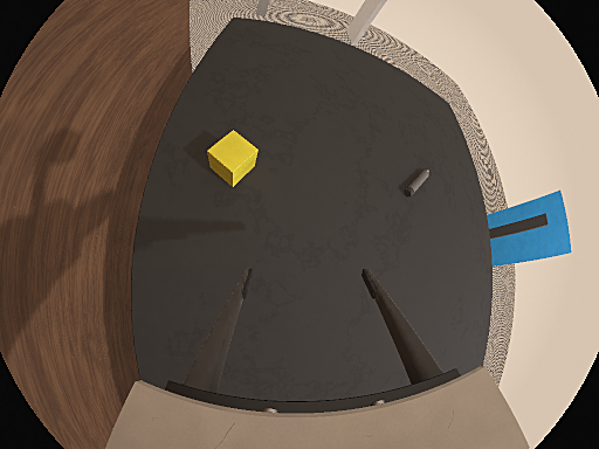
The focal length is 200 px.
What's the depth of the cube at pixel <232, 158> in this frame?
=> Approximately 177 millimetres.
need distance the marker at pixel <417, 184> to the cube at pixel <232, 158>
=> That's roughly 272 millimetres.
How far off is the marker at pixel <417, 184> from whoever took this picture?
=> The depth is 282 millimetres.
